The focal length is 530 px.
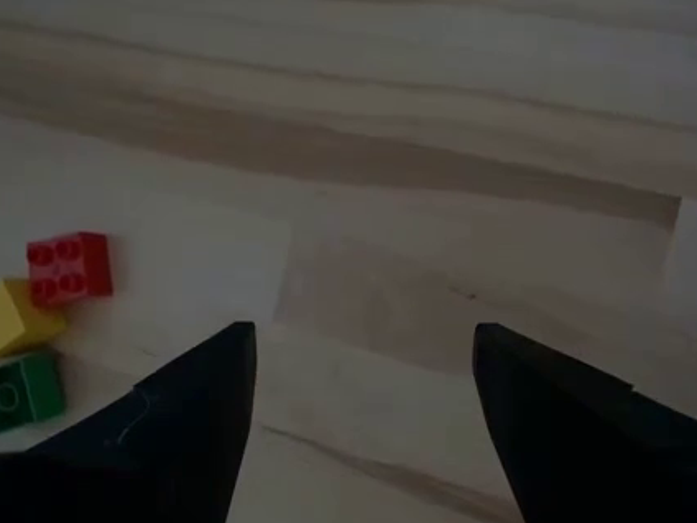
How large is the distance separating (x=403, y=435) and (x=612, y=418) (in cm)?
17.4

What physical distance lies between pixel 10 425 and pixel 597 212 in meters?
0.280

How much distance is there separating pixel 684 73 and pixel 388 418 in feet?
0.608

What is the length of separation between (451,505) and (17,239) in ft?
0.830

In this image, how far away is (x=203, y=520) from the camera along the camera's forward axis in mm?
74

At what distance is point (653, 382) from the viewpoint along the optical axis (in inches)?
8.50

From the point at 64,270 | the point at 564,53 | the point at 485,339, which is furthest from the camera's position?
the point at 64,270

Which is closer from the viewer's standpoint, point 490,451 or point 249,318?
point 490,451

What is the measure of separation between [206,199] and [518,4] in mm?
165

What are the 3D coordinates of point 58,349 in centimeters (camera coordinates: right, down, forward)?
(-15.0, 4.6, 26.8)

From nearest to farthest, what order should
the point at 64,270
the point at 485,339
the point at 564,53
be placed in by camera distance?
1. the point at 485,339
2. the point at 564,53
3. the point at 64,270

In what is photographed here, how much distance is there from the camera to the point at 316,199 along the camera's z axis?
9.61 inches

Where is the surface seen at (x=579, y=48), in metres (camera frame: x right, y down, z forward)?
(0.096, -0.088, 0.224)

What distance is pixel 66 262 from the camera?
248 millimetres

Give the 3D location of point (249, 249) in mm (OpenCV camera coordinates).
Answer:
(-47, -6, 250)

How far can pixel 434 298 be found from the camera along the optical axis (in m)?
0.233

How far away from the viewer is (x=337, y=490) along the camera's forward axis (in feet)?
0.783

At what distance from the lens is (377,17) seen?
0.791 feet

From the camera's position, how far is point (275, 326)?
246 mm

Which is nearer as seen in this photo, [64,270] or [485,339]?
[485,339]

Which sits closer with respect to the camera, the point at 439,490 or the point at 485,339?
the point at 485,339

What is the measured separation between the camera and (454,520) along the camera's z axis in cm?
22.9

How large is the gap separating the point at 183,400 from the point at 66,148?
25.0cm
